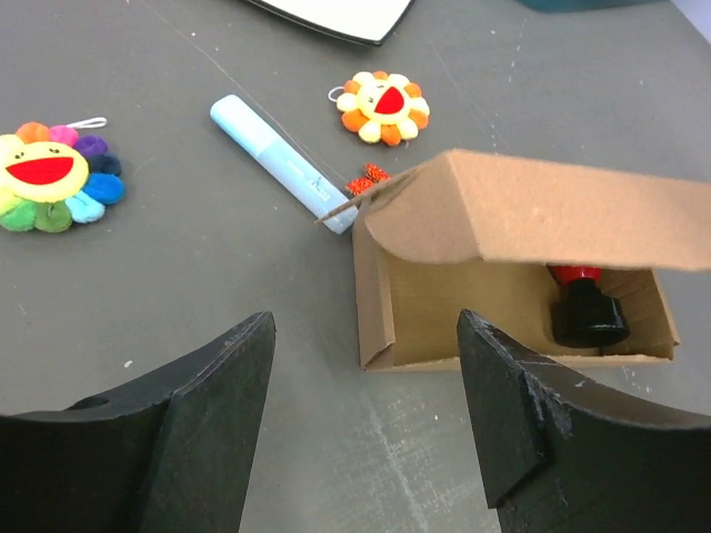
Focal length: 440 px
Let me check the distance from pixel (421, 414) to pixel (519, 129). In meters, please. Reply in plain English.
Taking depth into account, pixel (421, 414) and pixel (519, 129) are 0.257 m apart.
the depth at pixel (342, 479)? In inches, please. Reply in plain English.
The camera is separated from pixel (342, 479) by 8.8 in.
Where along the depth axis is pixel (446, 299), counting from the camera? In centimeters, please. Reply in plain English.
Seen from the camera, pixel (446, 299) lies at a depth of 28.2 cm.
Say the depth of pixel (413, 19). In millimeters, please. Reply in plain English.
Measured from the camera, pixel (413, 19) is 395 mm away.
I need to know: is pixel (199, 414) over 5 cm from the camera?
Yes
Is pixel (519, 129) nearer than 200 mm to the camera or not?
No
